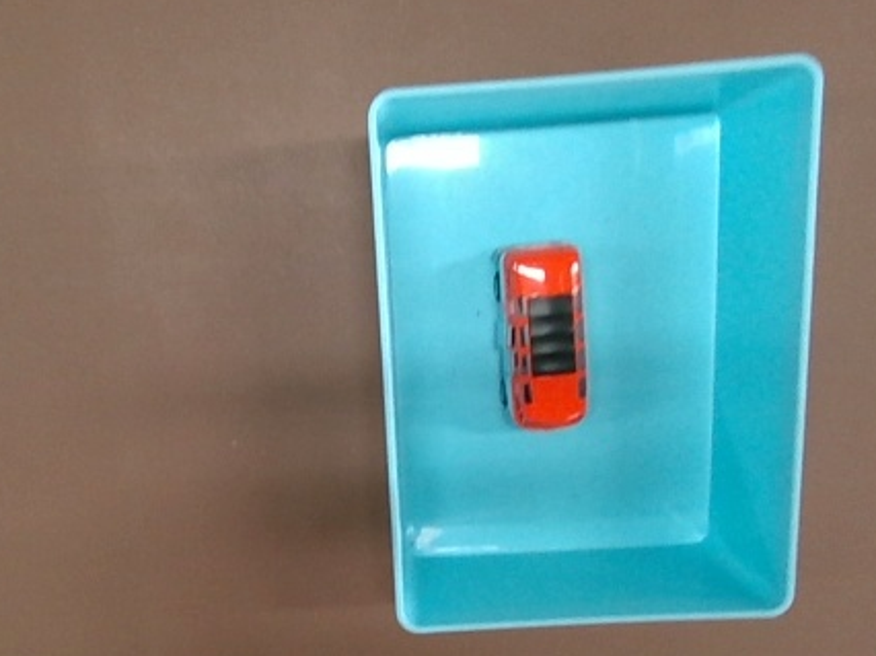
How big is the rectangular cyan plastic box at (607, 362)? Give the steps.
True size: about 31.4 cm
Opposite edges: (594, 75), (619, 620)
Size in the image = sqrt((619 - 594)^2 + (620 - 75)^2) = 546 px
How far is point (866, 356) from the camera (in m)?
0.535
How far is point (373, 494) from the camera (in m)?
0.577
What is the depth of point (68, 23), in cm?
52.1
